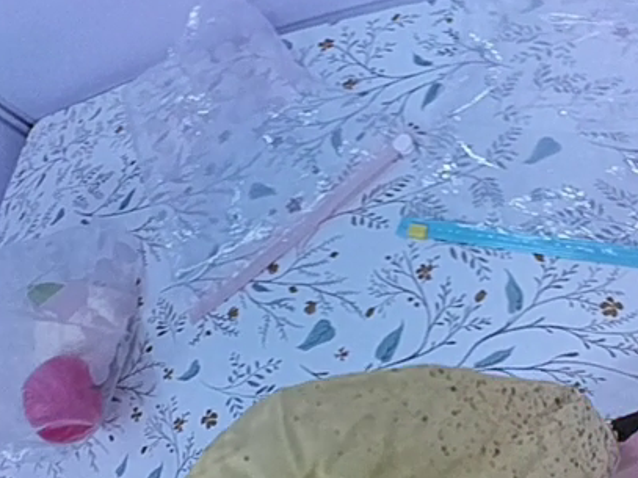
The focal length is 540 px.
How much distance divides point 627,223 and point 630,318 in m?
0.07

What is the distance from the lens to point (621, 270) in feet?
1.04

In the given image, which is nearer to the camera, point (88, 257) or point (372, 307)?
point (372, 307)

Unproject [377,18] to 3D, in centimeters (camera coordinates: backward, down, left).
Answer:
(-53.1, -23.4, -5.7)

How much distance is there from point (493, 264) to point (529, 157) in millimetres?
91

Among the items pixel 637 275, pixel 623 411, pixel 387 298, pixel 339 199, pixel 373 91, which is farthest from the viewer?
pixel 373 91

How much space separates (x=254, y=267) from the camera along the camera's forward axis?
46.2 cm

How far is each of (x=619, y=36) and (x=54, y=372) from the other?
1.849ft

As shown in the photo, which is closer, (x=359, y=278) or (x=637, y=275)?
(x=637, y=275)

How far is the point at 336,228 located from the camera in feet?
1.46

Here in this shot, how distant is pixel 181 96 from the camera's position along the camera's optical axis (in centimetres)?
63.7

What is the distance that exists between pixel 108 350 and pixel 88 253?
0.556 feet

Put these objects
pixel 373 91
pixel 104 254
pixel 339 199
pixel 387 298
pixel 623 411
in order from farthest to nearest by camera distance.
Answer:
pixel 104 254, pixel 373 91, pixel 339 199, pixel 387 298, pixel 623 411

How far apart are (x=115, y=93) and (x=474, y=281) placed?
606 millimetres

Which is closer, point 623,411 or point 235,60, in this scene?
point 623,411

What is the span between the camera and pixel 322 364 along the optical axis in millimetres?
399

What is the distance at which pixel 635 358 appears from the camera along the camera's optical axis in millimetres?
292

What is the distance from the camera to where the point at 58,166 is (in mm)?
736

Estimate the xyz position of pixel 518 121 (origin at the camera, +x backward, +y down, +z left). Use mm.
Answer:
(-402, -96, -158)

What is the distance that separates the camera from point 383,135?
46.0cm

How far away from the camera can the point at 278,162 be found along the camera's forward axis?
509 mm

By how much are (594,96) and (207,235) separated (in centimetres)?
37.1

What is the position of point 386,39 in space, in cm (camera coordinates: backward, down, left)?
(-51.0, -20.1, -6.5)
